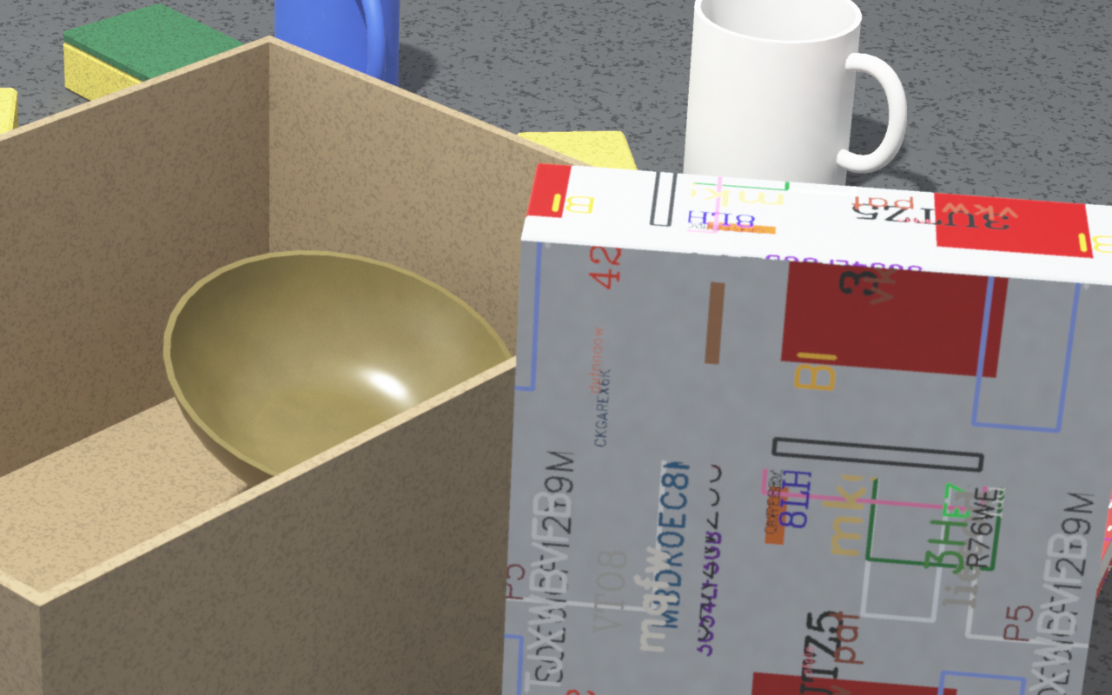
Looking through the camera, the bowl @ (314, 354) is about 1.40 m away.
Seen from the camera, the spot at (300, 690) lies at a depth of 1.17 m.
The camera's distance to the mug @ (782, 92) comes out to 1.69 m.
